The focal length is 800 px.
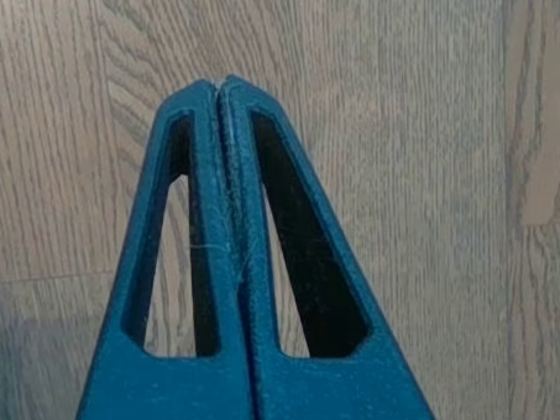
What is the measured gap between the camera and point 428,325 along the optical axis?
0.577 metres

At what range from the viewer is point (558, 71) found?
528 mm

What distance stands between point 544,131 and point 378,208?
0.377 ft

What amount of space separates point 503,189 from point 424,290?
85 millimetres

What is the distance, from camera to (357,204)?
1.777 ft

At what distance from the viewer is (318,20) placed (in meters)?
0.499

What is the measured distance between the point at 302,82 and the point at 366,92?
4.1cm

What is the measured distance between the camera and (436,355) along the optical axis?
1.919ft

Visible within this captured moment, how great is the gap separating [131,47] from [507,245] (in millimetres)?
281

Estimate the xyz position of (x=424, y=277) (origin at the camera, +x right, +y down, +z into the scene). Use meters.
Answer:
(0.094, 0.045, 0.565)

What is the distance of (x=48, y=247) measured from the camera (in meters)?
0.529

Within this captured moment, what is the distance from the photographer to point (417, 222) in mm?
551

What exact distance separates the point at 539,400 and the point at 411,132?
0.219 m

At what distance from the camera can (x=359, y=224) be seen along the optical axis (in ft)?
1.788

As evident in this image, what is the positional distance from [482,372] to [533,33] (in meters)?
0.235

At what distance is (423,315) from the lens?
22.61 inches

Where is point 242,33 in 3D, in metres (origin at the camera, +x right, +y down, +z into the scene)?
(-0.024, -0.110, 0.496)

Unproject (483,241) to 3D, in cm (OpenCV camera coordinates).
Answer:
(13.2, 2.0, 56.1)
